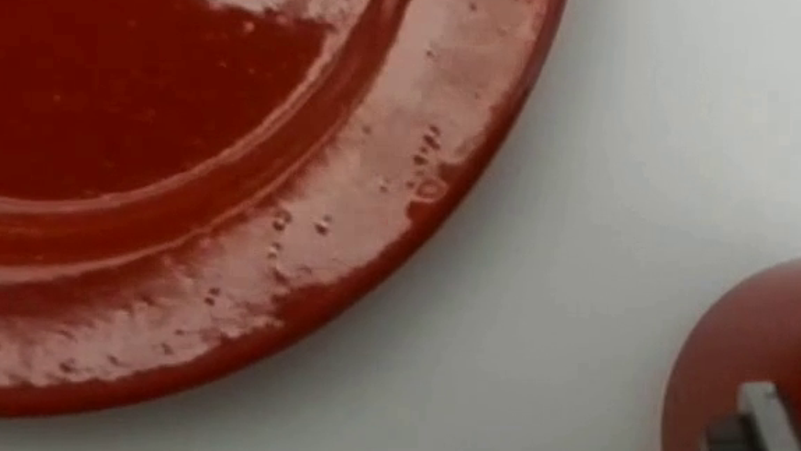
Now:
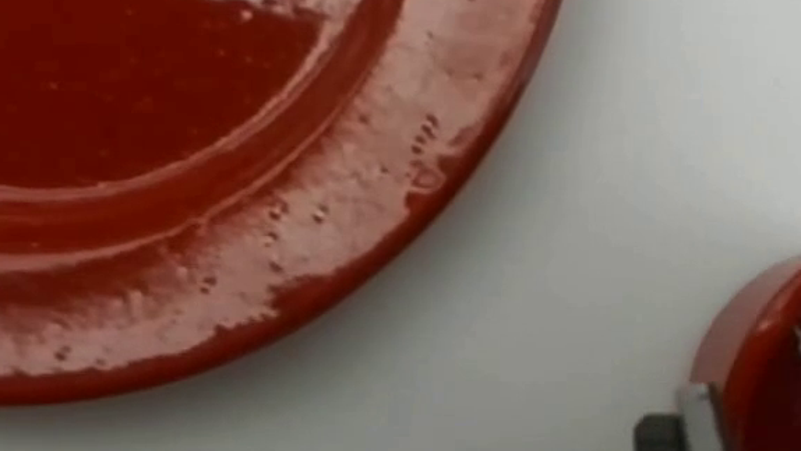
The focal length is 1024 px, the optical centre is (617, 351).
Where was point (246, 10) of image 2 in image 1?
[248, 21]
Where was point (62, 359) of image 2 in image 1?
[67, 370]
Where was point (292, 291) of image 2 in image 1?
[296, 300]
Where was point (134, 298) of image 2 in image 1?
[139, 309]
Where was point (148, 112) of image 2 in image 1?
[152, 123]
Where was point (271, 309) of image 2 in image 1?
[276, 319]
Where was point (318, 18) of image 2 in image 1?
[321, 29]
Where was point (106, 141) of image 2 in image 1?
[110, 153]
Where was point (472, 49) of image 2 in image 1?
[474, 59]
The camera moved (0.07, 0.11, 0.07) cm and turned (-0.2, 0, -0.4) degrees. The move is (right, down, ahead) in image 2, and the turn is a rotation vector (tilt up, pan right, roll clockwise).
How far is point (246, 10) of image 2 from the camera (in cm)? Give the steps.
Same point in image 1: (248, 21)
Lens distortion: small
Corrected for the turn = (248, 21) rotated by (0.2, 0, 0.4) degrees = (250, 14)
Disparity in x = 250 - 246 = 4 px, too small to triangulate
Depth ≈ 24.9 cm
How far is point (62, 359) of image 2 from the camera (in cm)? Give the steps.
Same point in image 1: (67, 370)
Lens distortion: small
Corrected for the turn = (67, 370) rotated by (0.2, 0, 0.4) degrees = (67, 363)
Disparity in x = 67 - 62 = 5 px, too small to triangulate
Depth ≈ 24.1 cm
